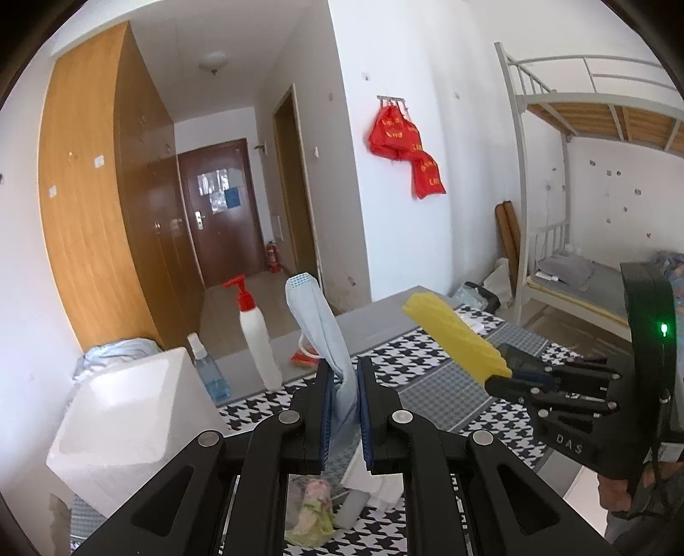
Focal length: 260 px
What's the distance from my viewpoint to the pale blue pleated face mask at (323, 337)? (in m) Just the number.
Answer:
0.109
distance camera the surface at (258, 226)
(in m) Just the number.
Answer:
3.601
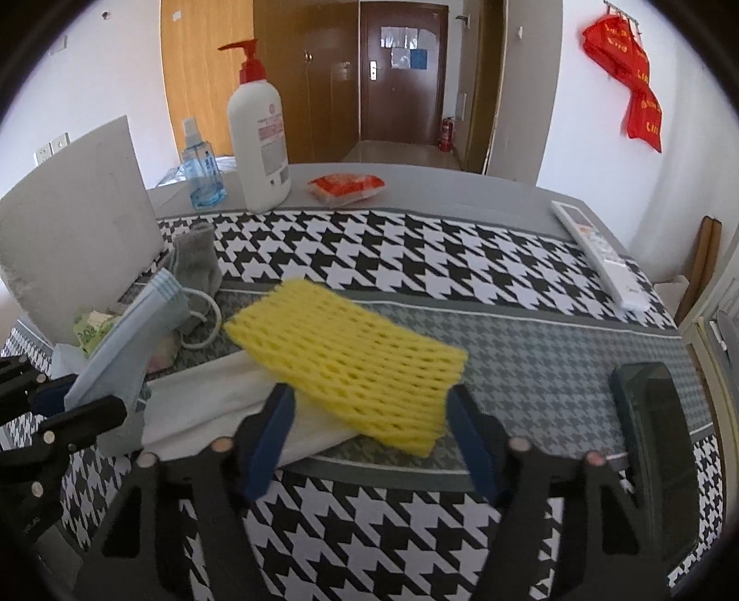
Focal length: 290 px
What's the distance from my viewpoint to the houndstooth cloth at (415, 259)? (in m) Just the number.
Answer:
0.221
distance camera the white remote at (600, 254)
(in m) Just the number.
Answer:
0.211
